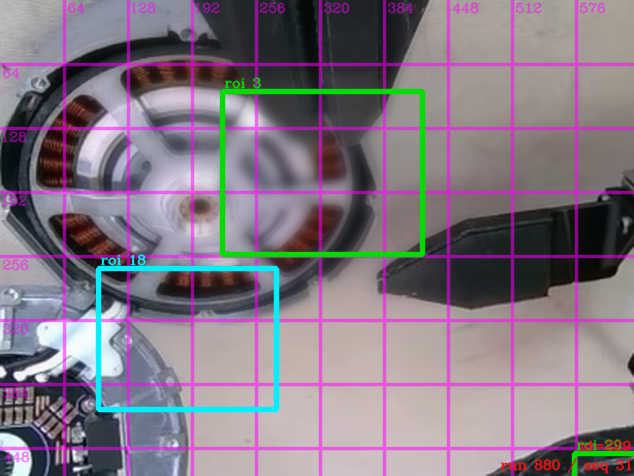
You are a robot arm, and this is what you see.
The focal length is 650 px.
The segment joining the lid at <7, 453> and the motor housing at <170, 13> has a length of 0.111 metres.
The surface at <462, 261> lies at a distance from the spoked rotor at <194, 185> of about 0.071 metres.
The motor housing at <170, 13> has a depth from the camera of 0.144 metres.
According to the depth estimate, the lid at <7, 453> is 0.165 metres from the camera.
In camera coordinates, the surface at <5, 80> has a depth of 0.171 metres.
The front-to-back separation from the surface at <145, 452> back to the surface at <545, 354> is 0.081 metres.
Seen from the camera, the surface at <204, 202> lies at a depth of 0.169 metres.
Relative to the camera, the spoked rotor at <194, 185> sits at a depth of 0.161 metres.
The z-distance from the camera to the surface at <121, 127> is 0.152 metres.
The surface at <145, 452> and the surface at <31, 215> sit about 0.067 metres from each other.
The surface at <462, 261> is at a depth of 0.169 metres.
